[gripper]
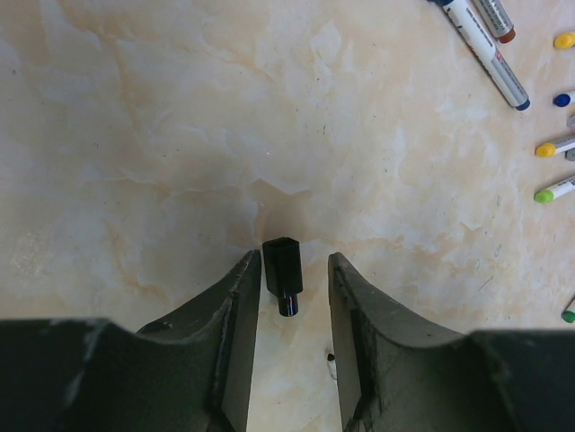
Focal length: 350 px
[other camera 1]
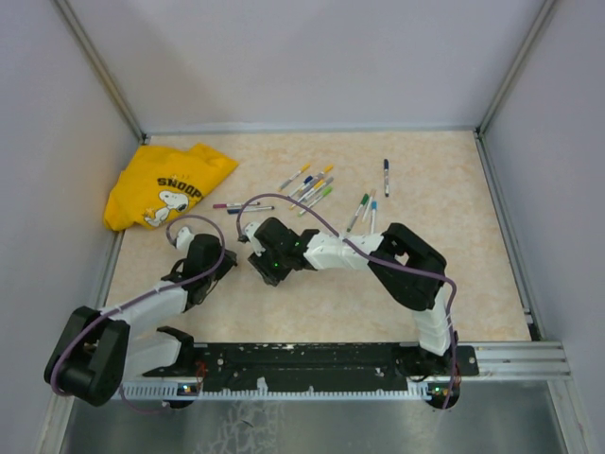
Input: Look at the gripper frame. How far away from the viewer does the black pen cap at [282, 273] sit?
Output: Roughly 15.0 centimetres.
